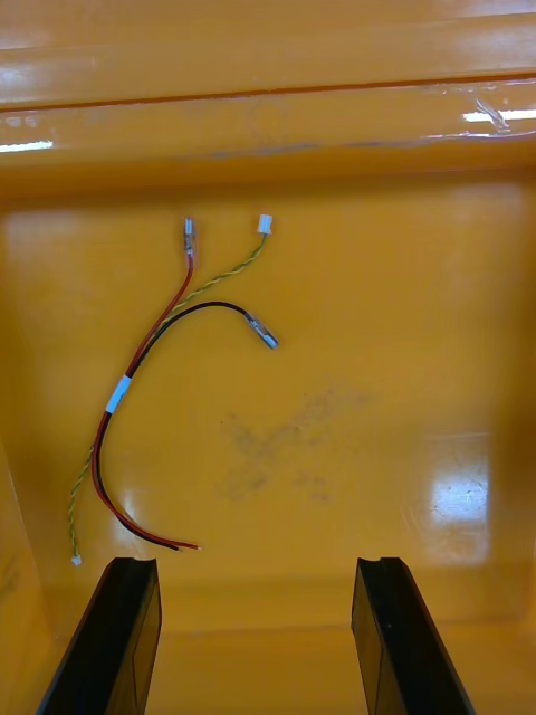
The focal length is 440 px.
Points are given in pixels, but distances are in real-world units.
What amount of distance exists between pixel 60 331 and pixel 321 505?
168 mm

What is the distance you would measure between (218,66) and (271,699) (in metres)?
0.302

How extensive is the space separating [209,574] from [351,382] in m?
0.146

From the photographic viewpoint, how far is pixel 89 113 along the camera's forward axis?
0.131 metres

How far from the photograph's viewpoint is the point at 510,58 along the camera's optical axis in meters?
0.128

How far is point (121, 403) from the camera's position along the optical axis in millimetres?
230

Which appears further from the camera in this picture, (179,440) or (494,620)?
(494,620)

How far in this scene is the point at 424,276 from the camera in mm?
211

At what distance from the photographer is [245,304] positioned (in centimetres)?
21.4

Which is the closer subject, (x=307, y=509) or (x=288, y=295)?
(x=288, y=295)

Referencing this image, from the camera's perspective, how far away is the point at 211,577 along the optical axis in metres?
0.266

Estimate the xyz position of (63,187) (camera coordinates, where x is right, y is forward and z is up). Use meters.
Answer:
(-0.080, 0.179, 0.069)

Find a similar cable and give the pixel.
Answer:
[118,393]

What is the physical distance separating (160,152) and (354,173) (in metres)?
0.091

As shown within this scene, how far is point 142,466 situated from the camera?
24.1 centimetres

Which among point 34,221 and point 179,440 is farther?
point 179,440

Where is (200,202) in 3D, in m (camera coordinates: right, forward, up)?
(-0.026, 0.200, 0.070)

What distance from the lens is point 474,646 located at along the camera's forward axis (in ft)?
0.880
